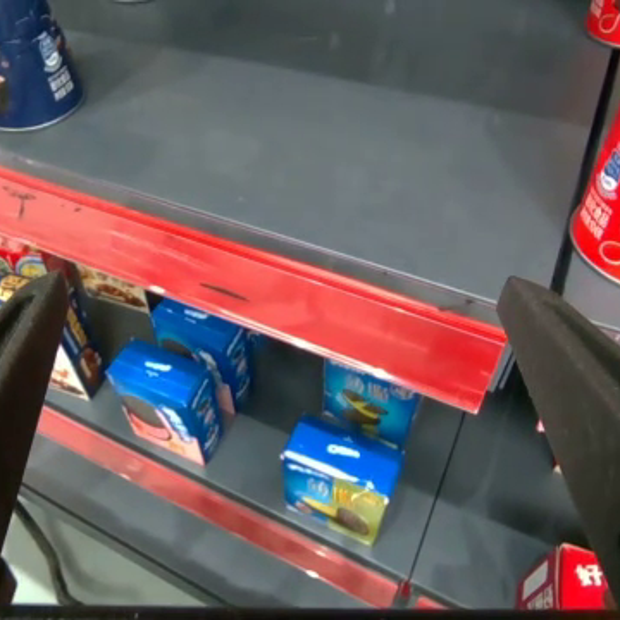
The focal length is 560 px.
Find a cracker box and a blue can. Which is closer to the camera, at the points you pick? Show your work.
Cracker box: pixel (343, 467), depth ≈ 49.7 cm
Blue can: pixel (6, 33), depth ≈ 29.5 cm
Comparison: 29.5 < 49.7
Closer to the camera: blue can
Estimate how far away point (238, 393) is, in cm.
65.6
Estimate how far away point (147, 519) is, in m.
0.77
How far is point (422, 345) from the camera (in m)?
0.25
